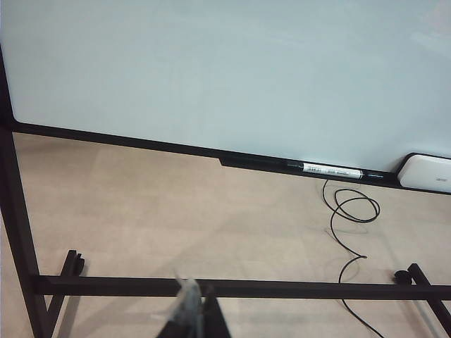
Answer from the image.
Operator: How far are the gripper fingertips from the whiteboard at x=334, y=82? Answer in centimetres. Roughly is fine.
Robot: Approx. 42 centimeters.
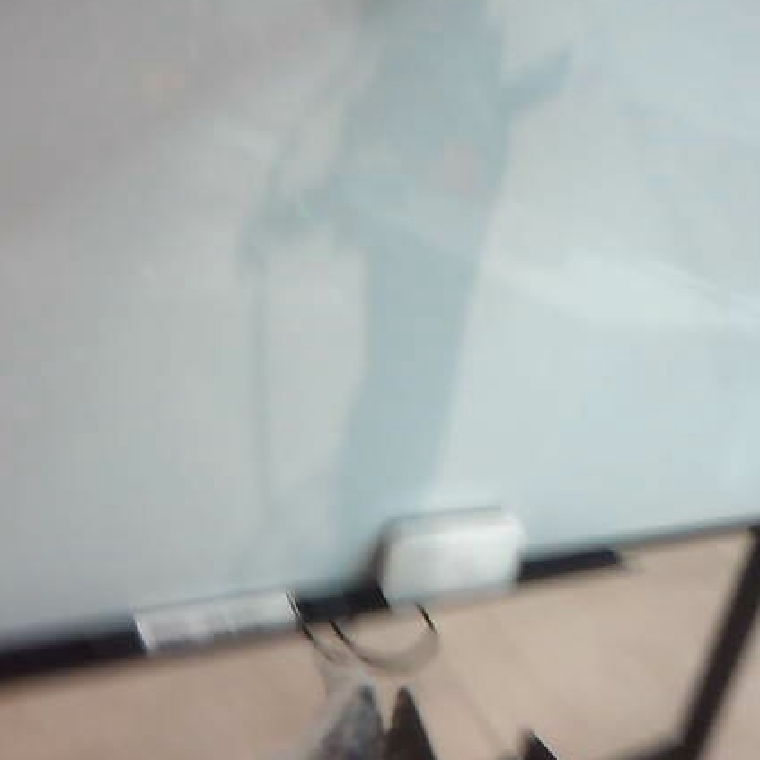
Operator: How far are the gripper fingertips from the whiteboard at x=270, y=259? Answer in centimetres. Roughly is fine.
Robot: Approx. 41 centimeters.
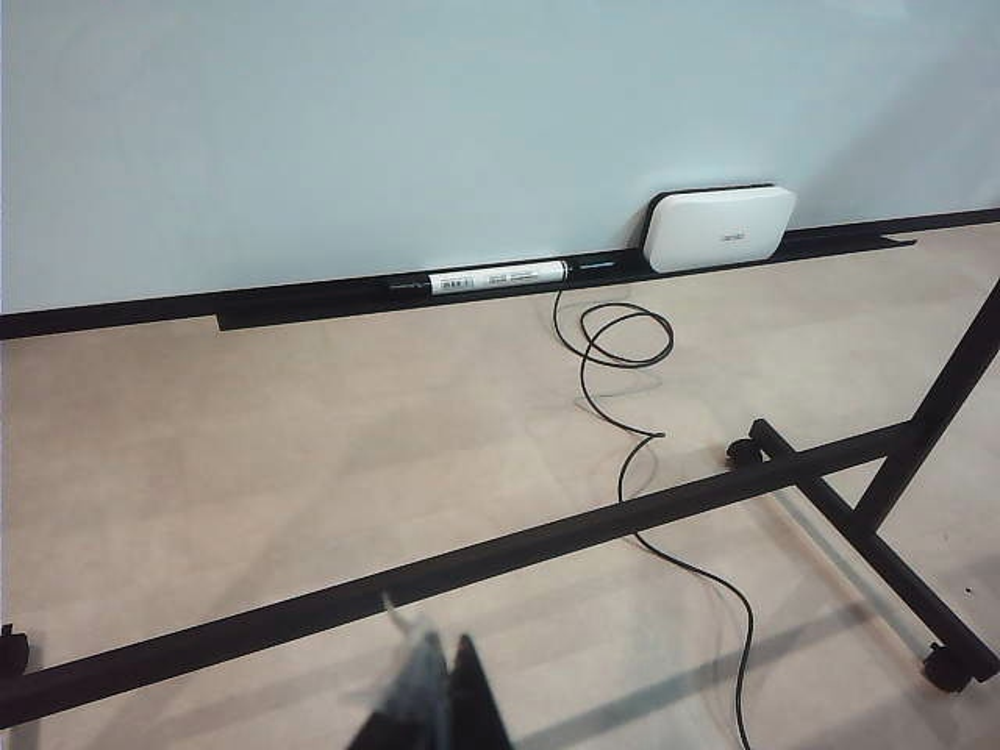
Operator: How far are the gripper fingertips from the whiteboard at x=199, y=144? Answer in centimetres. Roughly is fine.
Robot: Approx. 38 centimeters.
